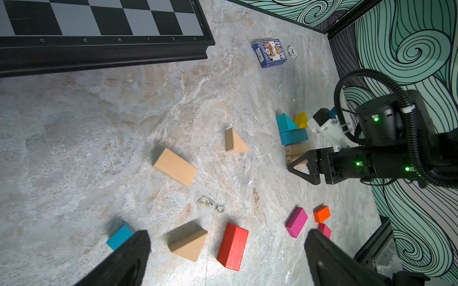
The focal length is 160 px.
Input: What lateral correction lines the TCP up with the yellow wedge at column 301, row 120?
Output: 19.3 centimeters to the right.
Input: Estimate the distance from the fingertips to the teal wedge at column 284, row 121.
Output: 33.9 centimeters.
Input: How far away from the viewer does the yellow wedge at column 301, row 120 sit?
Output: 41.2 centimeters.
